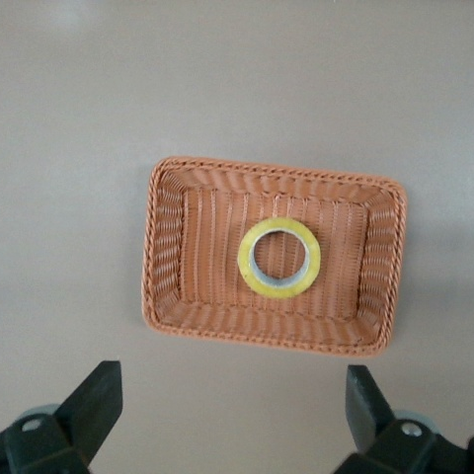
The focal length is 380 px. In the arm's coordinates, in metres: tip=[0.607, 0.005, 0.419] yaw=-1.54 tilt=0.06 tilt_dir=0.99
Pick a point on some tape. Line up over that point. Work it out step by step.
Tape: at (266, 285)
Spot straight below the gripper: (266, 267)
Gap right in the image ≈ 0.000 m
Gap up in the image ≈ -0.020 m
Image right, in the arm's axes = (cos(yaw), sin(yaw)) = (cos(-1.54), sin(-1.54)) = (0.031, -1.000)
Image up, in the arm's axes = (-sin(yaw), cos(yaw)) = (1.000, 0.031)
Move = gap right × image right + gap up × image up = 0.000 × (0.031, -1.000) + (-0.020) × (1.000, 0.031) = (-0.020, -0.001) m
Target = tip + move = (0.607, 0.005) + (-0.020, -0.001) = (0.587, 0.004) m
Length of the move = √((-0.020)² + (-0.001)²) = 0.02002 m
Lined up already (within 0.02 m)? 0.02002 ≥ 0.02, so no
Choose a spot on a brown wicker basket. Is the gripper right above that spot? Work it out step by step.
Brown wicker basket: at (206, 201)
Spot straight below the gripper: (266, 267)
Gap right in the image ≈ -0.087 m
Gap up in the image ≈ 0.101 m
Image right, in the arm's axes = (cos(yaw), sin(yaw)) = (cos(-1.54), sin(-1.54)) = (0.031, -1.000)
Image up, in the arm's axes = (-sin(yaw), cos(yaw)) = (1.000, 0.031)
Move = gap right × image right + gap up × image up = -0.087 × (0.031, -1.000) + 0.101 × (1.000, 0.031) = (0.098, 0.090) m
Target = tip + move = (0.607, 0.005) + (0.098, 0.090) = (0.705, 0.095) m
Length of the move = √(0.098² + 0.090²) = 0.133 m
Lined up (within 0.02 m)? 0.133 ≥ 0.02, so no
